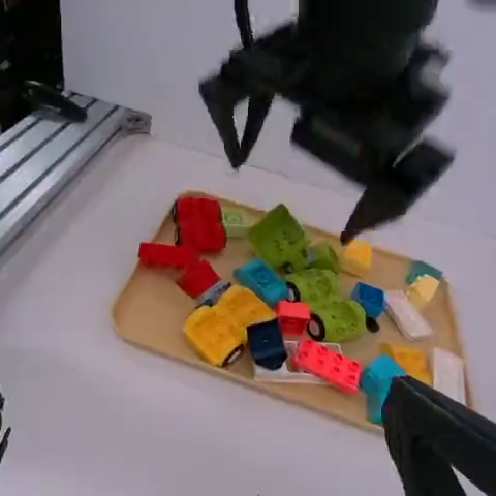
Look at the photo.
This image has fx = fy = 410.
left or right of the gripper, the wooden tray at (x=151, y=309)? left
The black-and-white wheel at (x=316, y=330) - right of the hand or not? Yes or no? yes
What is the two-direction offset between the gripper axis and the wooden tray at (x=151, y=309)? left 46 millimeters and down 173 millimeters
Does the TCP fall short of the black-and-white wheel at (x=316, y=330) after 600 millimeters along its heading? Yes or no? no
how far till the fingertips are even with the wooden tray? 297 millimeters
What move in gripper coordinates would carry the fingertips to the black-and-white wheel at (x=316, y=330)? right 131 millimeters, down 191 millimeters and forward 284 millimeters
